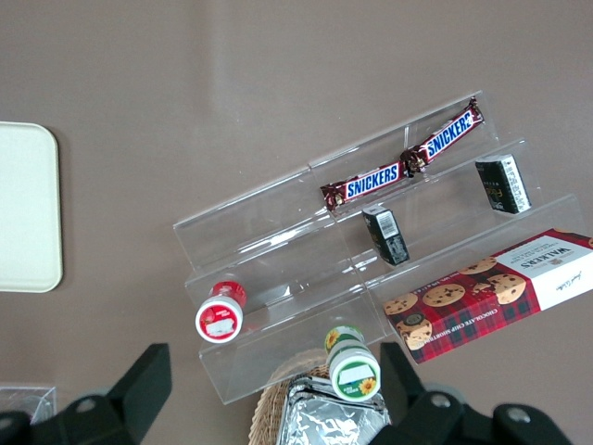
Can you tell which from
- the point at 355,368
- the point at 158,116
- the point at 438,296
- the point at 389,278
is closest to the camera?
the point at 355,368

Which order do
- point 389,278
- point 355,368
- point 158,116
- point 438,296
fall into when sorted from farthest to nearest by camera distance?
point 158,116 > point 389,278 > point 438,296 > point 355,368

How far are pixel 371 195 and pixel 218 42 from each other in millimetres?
324

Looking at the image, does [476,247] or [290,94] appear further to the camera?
[290,94]

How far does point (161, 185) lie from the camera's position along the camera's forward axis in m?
0.569

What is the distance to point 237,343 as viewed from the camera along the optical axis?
489mm

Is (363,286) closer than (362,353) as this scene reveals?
No

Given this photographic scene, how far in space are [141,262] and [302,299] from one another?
262 millimetres

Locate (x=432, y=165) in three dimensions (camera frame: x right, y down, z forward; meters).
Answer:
(0.205, -0.086, 0.581)

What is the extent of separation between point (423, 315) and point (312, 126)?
0.326 metres

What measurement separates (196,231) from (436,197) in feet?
1.279

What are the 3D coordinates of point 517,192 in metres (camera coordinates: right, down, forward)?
(0.269, -0.034, 0.463)

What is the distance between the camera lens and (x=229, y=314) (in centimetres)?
39.3

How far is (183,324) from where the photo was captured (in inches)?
23.66

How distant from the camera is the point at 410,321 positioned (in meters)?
0.399

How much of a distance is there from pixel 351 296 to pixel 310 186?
205 millimetres

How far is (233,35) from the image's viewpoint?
1.806ft

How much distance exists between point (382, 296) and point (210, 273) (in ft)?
0.822

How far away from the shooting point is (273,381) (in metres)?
0.486

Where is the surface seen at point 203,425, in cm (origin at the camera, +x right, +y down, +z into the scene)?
(-16.6, 34.5, 62.2)

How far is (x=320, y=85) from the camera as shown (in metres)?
0.566

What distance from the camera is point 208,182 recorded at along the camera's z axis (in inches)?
22.54

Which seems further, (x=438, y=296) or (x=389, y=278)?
(x=389, y=278)
